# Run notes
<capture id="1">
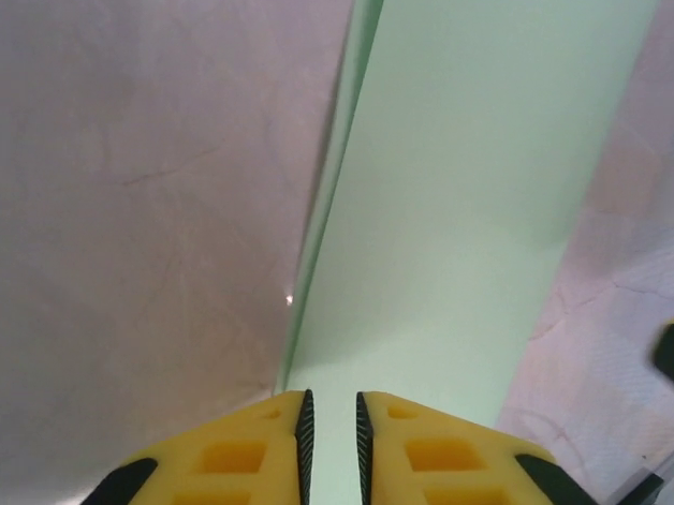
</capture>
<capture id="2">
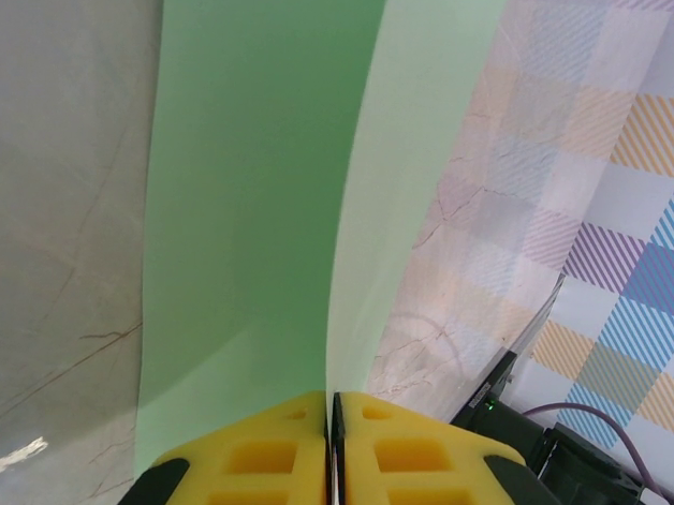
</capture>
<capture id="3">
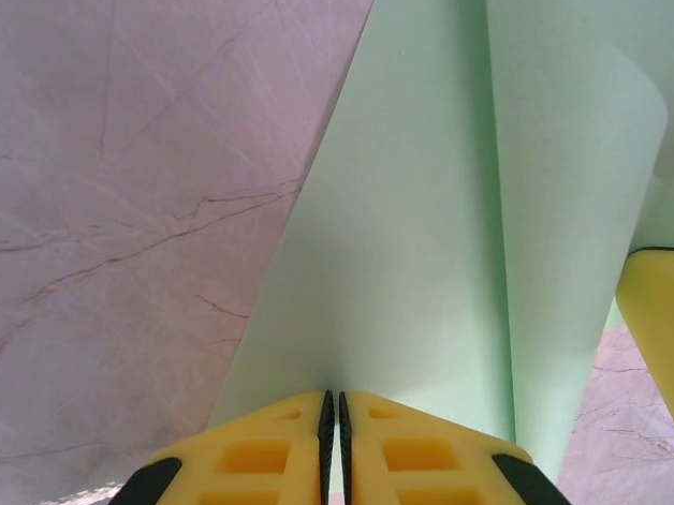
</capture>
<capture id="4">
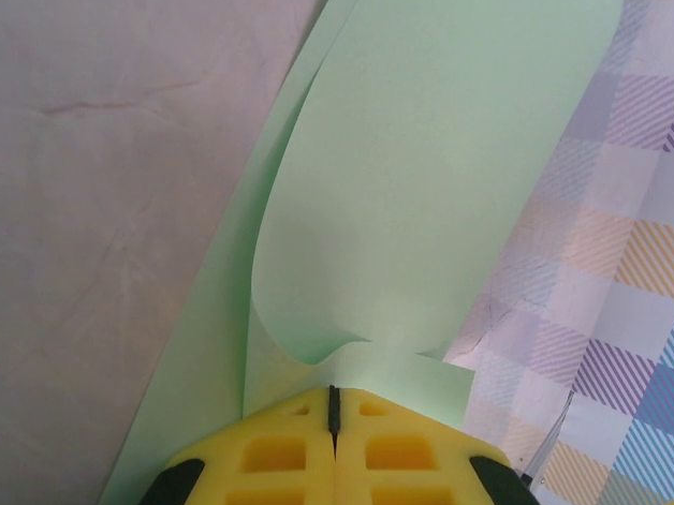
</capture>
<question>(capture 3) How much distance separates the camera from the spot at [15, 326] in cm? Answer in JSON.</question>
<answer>{"estimate_cm": 6.4}</answer>
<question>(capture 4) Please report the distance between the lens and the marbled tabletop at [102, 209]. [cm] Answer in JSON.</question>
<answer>{"estimate_cm": 4.6}</answer>
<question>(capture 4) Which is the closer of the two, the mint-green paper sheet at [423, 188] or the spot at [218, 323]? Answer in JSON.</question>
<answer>{"estimate": "spot at [218, 323]"}</answer>
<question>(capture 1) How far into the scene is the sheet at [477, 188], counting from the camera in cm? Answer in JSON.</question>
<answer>{"estimate_cm": 11.3}</answer>
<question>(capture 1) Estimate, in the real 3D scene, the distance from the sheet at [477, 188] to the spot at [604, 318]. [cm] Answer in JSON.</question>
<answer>{"estimate_cm": 13.3}</answer>
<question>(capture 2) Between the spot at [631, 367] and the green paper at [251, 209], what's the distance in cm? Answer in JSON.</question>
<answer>{"estimate_cm": 71.0}</answer>
